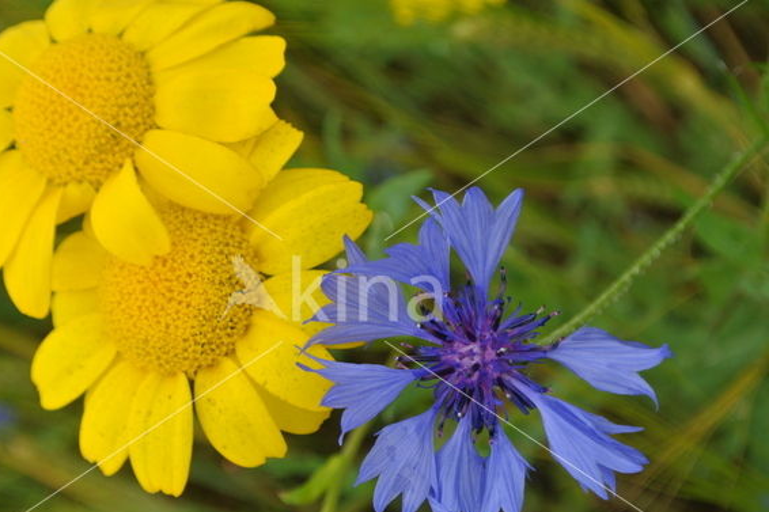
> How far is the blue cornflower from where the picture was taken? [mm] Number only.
153
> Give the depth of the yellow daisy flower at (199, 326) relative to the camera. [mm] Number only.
163
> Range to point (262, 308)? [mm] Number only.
164
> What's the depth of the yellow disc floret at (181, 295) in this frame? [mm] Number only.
163
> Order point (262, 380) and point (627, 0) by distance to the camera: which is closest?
point (262, 380)
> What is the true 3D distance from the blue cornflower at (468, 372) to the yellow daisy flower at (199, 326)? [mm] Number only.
31
